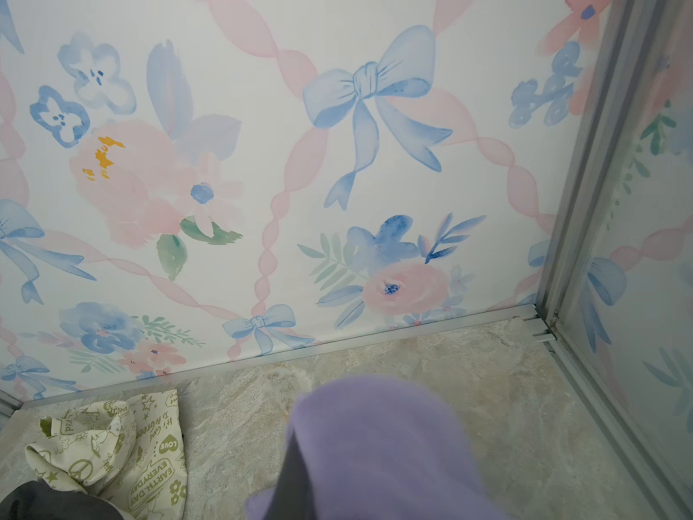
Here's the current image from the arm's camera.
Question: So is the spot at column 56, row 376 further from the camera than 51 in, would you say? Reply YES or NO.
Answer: NO

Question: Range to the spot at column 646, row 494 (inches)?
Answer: It's about 14.1 in away.

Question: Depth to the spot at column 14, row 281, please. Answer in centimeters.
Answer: The camera is 42.9 cm from the spot at column 14, row 281.

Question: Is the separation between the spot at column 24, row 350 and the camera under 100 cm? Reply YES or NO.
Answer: YES

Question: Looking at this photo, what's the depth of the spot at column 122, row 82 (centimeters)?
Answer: It's about 29.1 cm away.

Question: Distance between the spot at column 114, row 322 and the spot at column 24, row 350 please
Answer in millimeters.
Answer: It comes to 239 mm.

